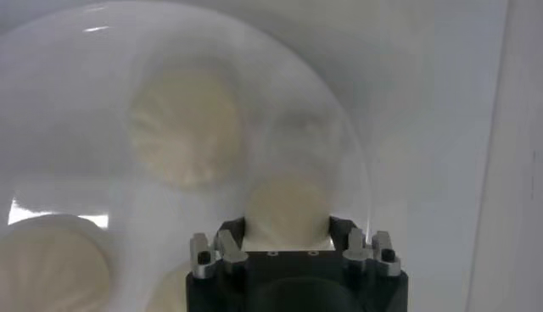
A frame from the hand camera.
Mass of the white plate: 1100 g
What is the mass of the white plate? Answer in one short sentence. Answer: The white plate has a mass of 1100 g.
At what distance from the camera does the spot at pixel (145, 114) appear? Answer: Approximately 197 mm.
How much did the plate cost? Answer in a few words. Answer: Can't tell from the photo.
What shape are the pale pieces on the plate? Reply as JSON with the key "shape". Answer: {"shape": "round"}
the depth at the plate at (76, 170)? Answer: Approximately 188 mm.
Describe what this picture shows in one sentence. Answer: A black gripper with metal fittings is over several round, pale, cream-coloured pieces on a shiny white plate, which sits on a light surface.
